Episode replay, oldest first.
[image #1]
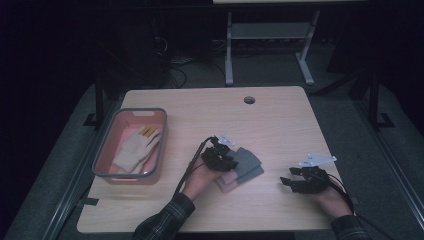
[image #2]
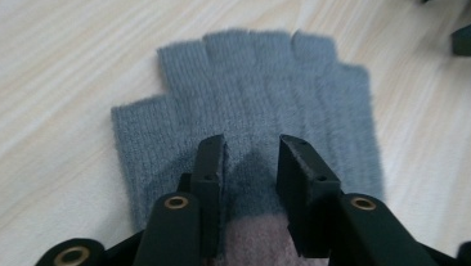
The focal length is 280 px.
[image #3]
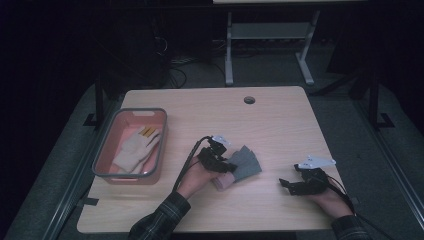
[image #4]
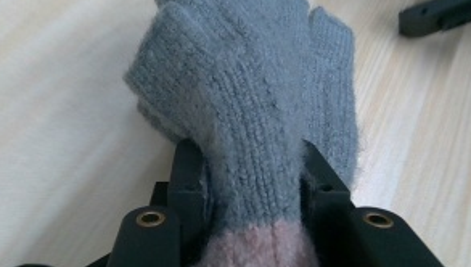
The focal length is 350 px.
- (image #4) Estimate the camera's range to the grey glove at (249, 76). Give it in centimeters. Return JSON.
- {"answer_cm": 8.8}
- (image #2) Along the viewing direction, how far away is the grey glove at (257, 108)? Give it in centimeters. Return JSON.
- {"answer_cm": 13.7}
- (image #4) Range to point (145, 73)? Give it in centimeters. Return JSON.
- {"answer_cm": 9.9}
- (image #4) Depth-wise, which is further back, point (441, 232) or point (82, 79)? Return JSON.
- {"answer": "point (441, 232)"}
